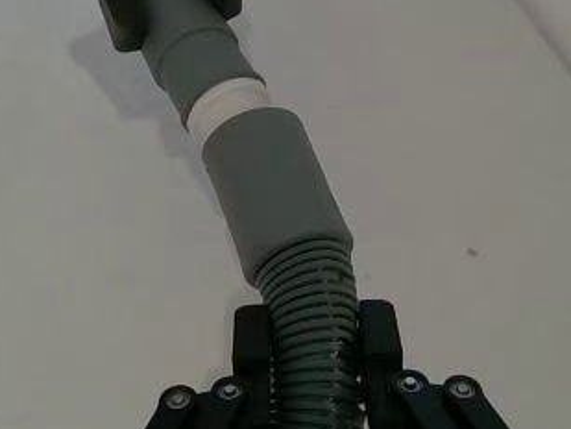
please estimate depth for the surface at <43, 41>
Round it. 36 cm
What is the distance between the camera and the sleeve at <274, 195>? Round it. 18 cm
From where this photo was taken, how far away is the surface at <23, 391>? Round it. 28 cm
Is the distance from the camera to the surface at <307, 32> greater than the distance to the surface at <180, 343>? yes
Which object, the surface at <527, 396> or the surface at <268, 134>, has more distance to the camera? the surface at <527, 396>
